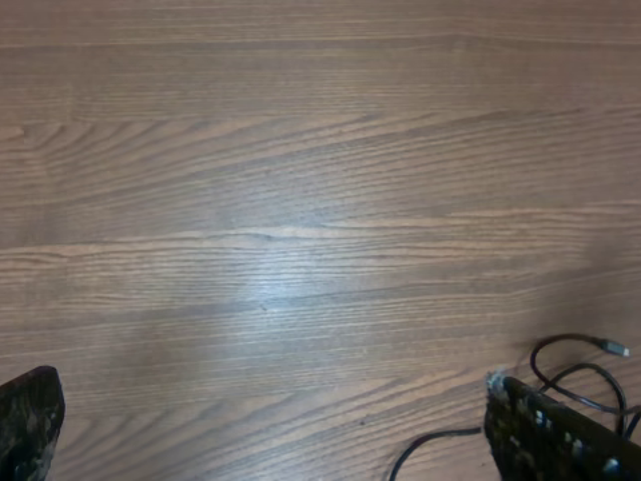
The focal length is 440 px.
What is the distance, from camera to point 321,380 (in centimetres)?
42.4

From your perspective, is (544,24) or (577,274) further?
(544,24)

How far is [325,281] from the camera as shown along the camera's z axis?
44.4 cm

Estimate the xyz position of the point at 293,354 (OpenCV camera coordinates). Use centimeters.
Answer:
(-2.7, 11.1, 42.2)

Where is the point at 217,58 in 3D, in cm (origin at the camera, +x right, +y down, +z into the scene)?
(-11.3, -19.9, 46.5)

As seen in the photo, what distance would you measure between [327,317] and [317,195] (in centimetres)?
12.6

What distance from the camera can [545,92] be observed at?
0.55 meters

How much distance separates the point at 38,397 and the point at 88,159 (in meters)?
0.39

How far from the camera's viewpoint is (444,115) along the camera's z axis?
51.3cm

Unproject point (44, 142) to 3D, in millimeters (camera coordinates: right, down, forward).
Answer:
(-274, -98, 407)

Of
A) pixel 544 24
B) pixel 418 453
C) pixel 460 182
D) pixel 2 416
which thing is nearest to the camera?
pixel 2 416

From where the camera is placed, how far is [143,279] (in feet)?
1.32

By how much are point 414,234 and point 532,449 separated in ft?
1.31

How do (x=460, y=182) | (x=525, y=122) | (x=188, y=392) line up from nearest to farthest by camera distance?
(x=188, y=392), (x=460, y=182), (x=525, y=122)

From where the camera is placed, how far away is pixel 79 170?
409 mm

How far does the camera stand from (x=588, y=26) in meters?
0.59

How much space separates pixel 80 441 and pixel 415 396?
317mm

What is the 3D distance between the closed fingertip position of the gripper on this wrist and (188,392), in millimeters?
338

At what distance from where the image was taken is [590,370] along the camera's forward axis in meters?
0.49

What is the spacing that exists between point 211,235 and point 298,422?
0.20m

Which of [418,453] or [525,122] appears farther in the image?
[525,122]

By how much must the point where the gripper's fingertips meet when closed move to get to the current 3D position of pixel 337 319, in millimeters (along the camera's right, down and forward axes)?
(25, 46, 344)

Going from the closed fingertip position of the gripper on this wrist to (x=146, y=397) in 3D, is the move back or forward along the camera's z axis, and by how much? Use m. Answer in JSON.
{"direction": "forward", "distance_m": 0.290}

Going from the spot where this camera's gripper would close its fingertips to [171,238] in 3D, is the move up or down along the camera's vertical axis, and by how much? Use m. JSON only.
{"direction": "up", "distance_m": 0.036}

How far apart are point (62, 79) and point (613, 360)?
25.97 inches

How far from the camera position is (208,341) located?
407 mm

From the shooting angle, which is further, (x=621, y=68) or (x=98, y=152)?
(x=621, y=68)
